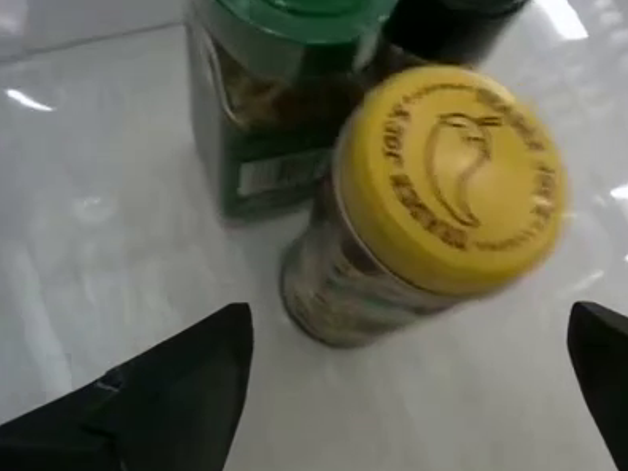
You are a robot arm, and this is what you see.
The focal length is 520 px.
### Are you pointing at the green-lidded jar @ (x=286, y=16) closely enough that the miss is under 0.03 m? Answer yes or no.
No.

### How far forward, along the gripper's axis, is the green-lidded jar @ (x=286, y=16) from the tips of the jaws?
Roughly 0.016 m.

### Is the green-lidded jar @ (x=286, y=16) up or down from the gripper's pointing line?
Up.

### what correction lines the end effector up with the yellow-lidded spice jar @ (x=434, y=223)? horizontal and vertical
Right by 0.001 m and up by 0.026 m.

